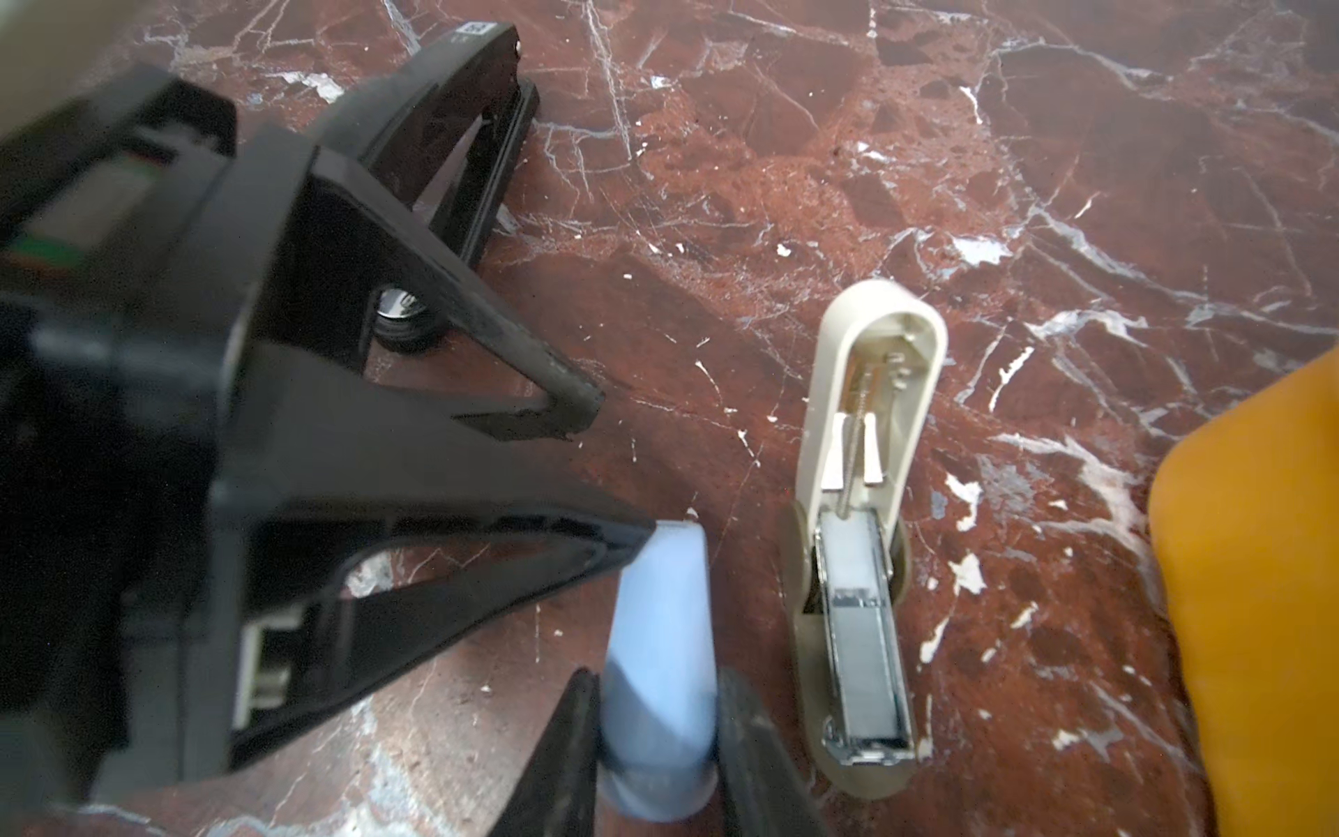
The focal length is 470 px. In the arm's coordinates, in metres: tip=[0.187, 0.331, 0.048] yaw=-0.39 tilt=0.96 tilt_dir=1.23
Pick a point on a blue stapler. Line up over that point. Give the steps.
Blue stapler: at (663, 602)
Where the gripper would land: (647, 691)
Gap right in the image ≈ 0.003 m
Gap up in the image ≈ 0.015 m
Image right, in the arm's axes = (cos(yaw), sin(yaw)) = (cos(-0.39), sin(-0.39)) = (0.925, -0.380)
Image up, in the arm's axes = (-sin(yaw), cos(yaw)) = (0.380, 0.925)
Move = gap right * image right + gap up * image up = 0.003 * (0.925, -0.380) + 0.015 * (0.380, 0.925) = (0.008, 0.013) m
New position = tip + move = (0.187, 0.331) + (0.008, 0.013) = (0.195, 0.344) m
Length of the move = sqrt(0.008^2 + 0.013^2) = 0.015 m
Already lined up (within 0.02 m)? 0.015 < 0.02, so yes
